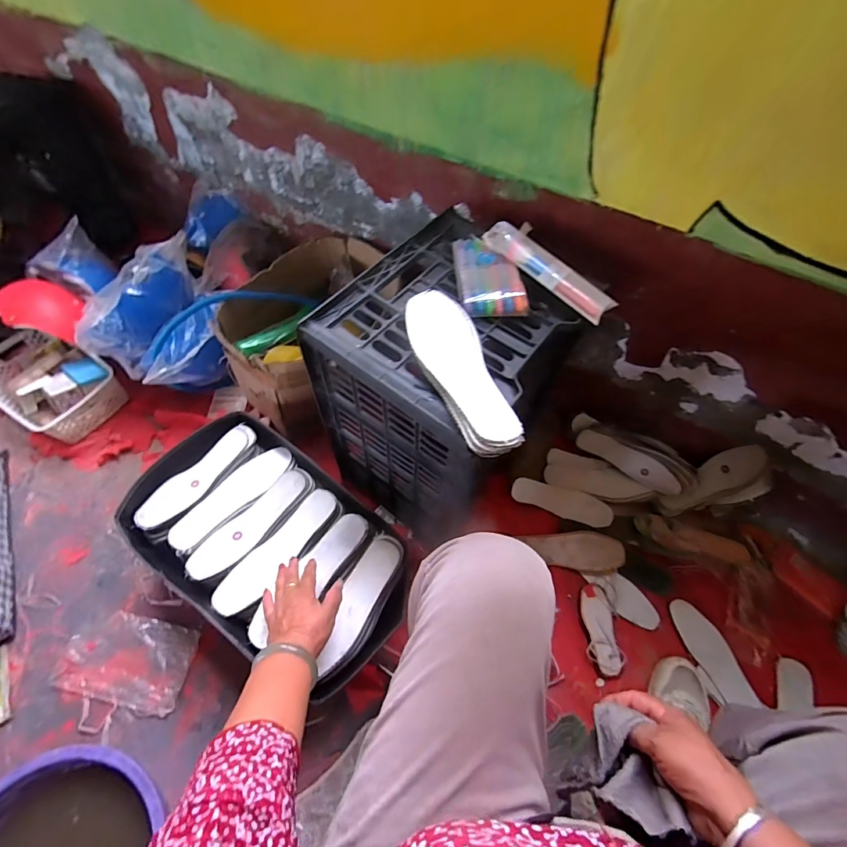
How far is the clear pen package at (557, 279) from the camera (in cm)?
55.9
